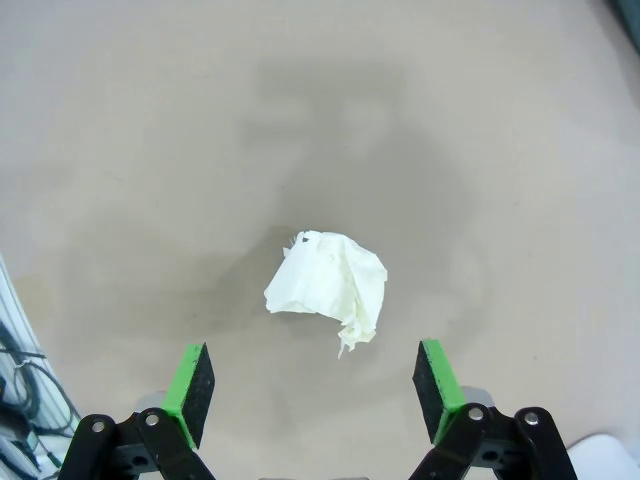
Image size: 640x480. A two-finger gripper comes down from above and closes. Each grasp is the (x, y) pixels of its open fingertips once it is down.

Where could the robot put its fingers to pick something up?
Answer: [[269, 240], [390, 307]]

